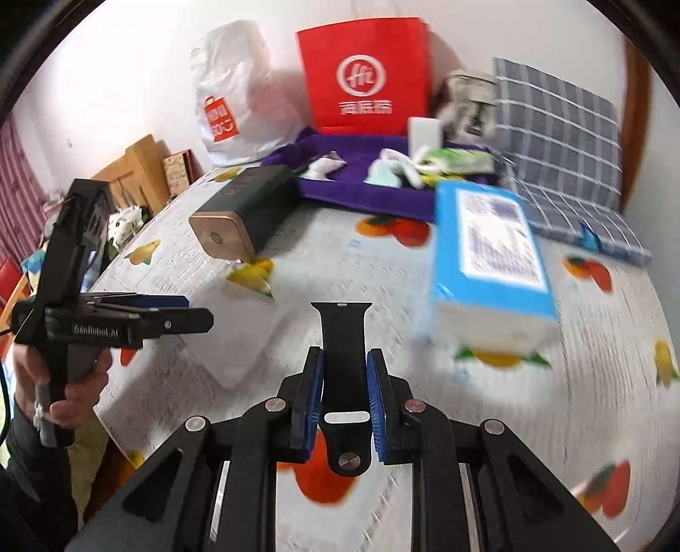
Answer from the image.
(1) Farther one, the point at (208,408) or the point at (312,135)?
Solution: the point at (312,135)
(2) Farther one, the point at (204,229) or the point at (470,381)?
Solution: the point at (204,229)
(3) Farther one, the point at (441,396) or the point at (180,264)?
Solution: the point at (180,264)
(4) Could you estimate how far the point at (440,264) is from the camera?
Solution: 0.165 m
